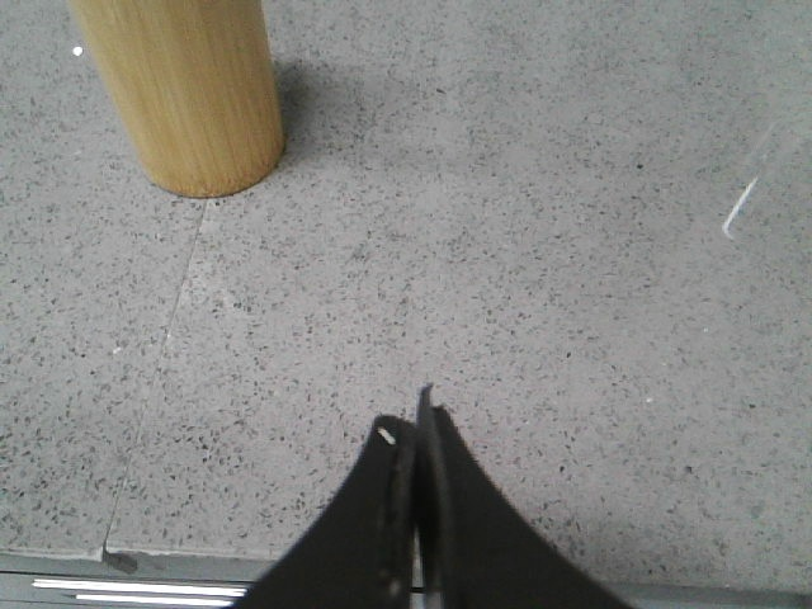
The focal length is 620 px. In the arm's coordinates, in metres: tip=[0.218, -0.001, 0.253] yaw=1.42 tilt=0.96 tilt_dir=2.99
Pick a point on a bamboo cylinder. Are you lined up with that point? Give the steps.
Bamboo cylinder: pixel (184, 64)
Spot straight below the gripper: (420, 594)
Gap right in the image: about -0.094 m
Gap up in the image: about 0.191 m
Image right, in the arm's axes = (cos(yaw), sin(yaw)) = (cos(1.42), sin(1.42)) = (0.150, 0.989)
Image up, in the arm's axes = (-sin(yaw), cos(yaw)) = (-0.989, 0.150)
Move = gap right * image right + gap up * image up = -0.094 * (0.150, 0.989) + 0.191 * (-0.989, 0.150) = (-0.203, -0.064) m
Target = tip + move = (0.218, -0.001) + (-0.203, -0.064) = (0.015, -0.065) m
Distance to move = sqrt((-0.203)^2 + (-0.064)^2) = 0.213 m
Lined up (within 0.02 m)? 0.213 >= 0.02, so no
